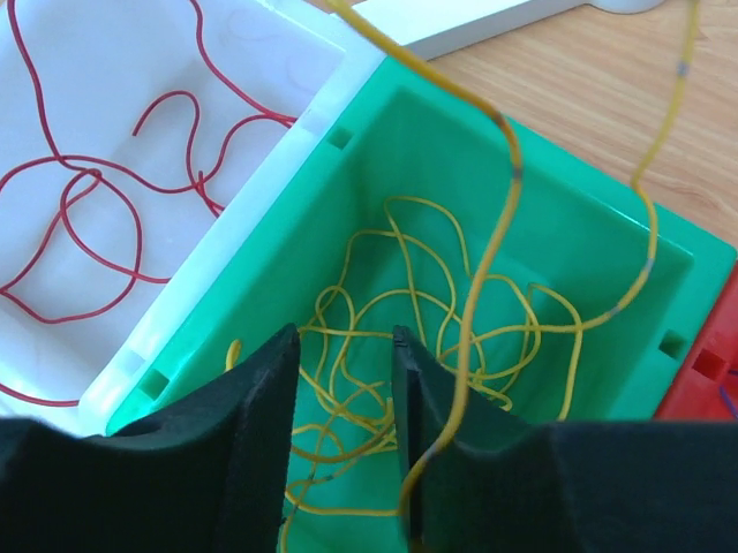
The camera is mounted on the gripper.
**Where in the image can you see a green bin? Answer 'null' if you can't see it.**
(574, 174)

